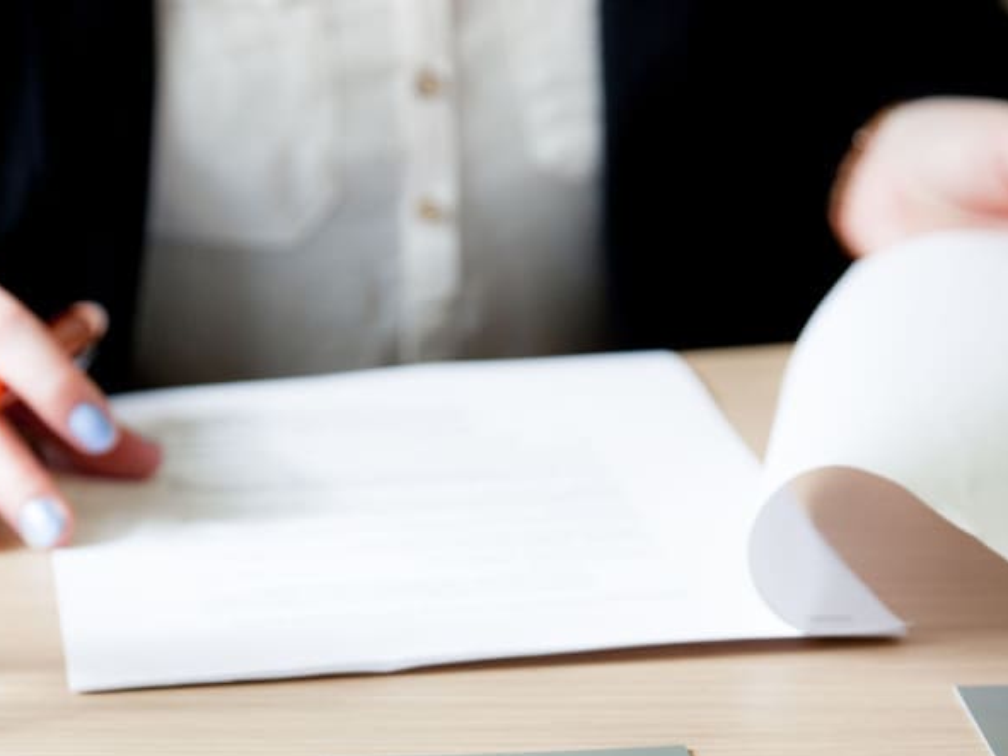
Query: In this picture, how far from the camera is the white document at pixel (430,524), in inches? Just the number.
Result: 27.9
